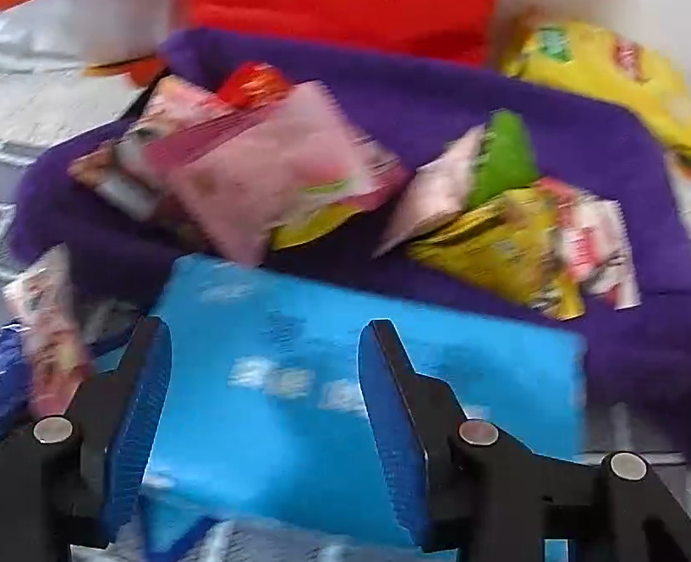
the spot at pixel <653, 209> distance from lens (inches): 11
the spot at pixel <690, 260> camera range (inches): 9
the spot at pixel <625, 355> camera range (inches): 8
